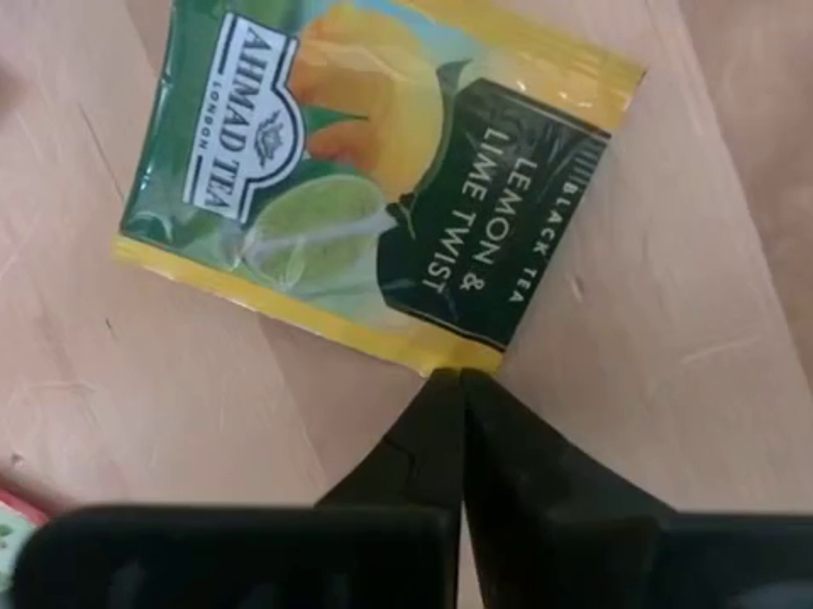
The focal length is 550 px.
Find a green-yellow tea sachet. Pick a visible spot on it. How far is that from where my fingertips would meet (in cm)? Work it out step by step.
Where the fingertips would meet: at (459, 395), depth ~ 10.9 cm
Green-yellow tea sachet: at (380, 129), depth ~ 8.9 cm
Ahead = object depth - fingertip depth = 8.9 - 10.9 = -2.0 cm
Right of the fingertips ~ -1.5 cm
Down from the fingertips ~ -4.7 cm
Straight-line distance = sqrt(ahead**2 + right**2 + down**2) = sqrt((-2.0)**2 + (-1.5)**2 + (-4.7)**2) = 5.3 cm
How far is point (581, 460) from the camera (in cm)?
6.9
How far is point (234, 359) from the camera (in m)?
0.109
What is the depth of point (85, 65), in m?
0.102
